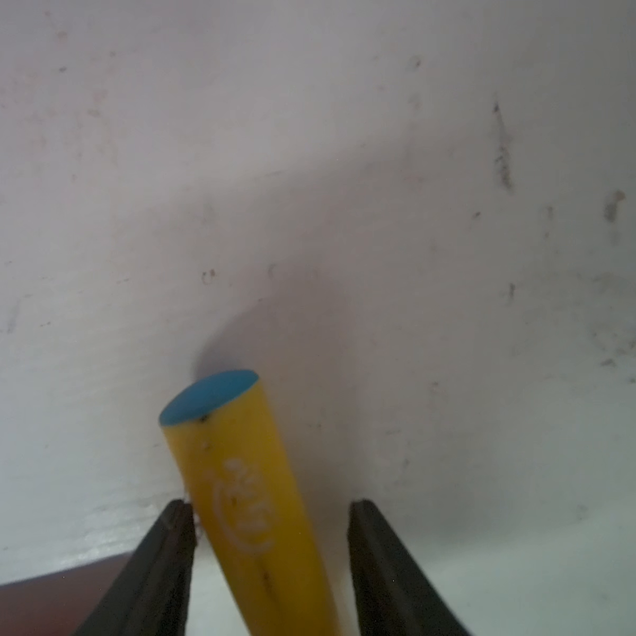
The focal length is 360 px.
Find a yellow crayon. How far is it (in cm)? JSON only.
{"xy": [219, 429], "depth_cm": 7.8}
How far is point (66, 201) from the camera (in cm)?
9.4
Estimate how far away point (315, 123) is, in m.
0.093
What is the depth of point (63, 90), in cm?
9.2
